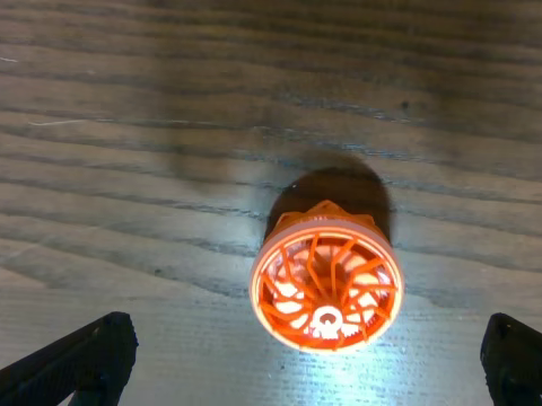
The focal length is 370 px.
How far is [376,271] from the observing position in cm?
11.6

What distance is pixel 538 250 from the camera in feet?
0.43

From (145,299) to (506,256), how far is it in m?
0.15

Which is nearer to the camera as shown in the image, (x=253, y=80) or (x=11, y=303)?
(x=253, y=80)

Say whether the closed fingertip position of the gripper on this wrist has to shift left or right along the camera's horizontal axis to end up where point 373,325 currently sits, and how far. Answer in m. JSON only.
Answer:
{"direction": "right", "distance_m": 0.028}

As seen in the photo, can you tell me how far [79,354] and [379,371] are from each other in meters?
0.13

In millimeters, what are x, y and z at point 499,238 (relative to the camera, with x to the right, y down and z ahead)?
(87, 14, 131)

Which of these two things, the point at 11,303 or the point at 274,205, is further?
the point at 11,303

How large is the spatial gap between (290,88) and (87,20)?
0.225 feet

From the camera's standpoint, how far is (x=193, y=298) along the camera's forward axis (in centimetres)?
15.6

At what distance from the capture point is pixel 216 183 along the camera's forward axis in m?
0.14

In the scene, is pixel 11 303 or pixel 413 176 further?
pixel 11 303

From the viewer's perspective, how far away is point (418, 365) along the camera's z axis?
0.511 ft

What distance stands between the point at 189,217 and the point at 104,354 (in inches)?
2.52

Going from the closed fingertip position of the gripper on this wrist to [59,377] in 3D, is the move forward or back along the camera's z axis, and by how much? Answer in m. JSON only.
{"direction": "back", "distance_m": 0.022}

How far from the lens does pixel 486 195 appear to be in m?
0.13

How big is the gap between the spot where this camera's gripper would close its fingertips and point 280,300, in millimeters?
27

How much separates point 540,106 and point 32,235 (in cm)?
19.4

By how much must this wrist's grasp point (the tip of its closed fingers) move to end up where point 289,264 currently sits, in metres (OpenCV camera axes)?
(-0.001, -0.014, 0.024)

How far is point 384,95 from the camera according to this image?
11.9cm

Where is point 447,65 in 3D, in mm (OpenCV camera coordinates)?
(57, -44, 114)

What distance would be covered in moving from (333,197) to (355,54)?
0.05 metres

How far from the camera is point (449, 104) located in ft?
0.39

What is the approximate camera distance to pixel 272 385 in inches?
6.61

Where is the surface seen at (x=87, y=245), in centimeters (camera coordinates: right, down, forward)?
(-7.3, 1.7, 15.3)
